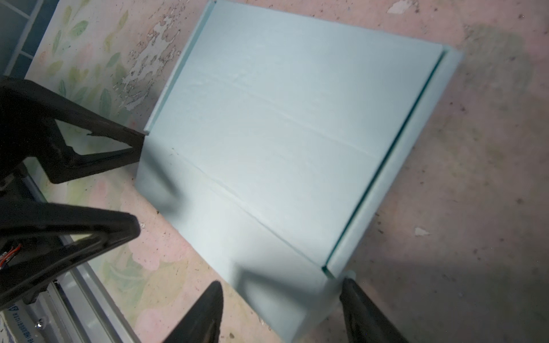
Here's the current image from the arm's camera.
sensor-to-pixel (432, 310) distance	10.0 centimeters
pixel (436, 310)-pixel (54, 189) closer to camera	pixel (436, 310)
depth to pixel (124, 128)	14.0 centimeters
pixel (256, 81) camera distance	11.1 centimeters
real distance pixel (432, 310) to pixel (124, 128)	21.8 centimeters
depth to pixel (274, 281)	9.2 centimeters
